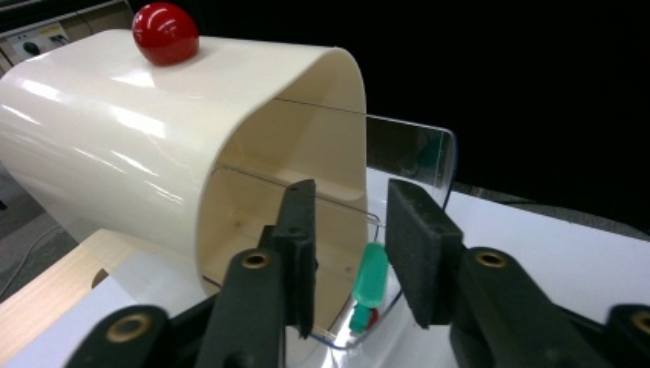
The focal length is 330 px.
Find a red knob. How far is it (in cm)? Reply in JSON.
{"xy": [164, 31], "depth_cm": 13.7}
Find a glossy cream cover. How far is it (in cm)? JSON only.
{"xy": [140, 146], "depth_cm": 11.8}
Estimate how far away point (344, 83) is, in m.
0.187
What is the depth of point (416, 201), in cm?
9.0
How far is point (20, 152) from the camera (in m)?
0.157
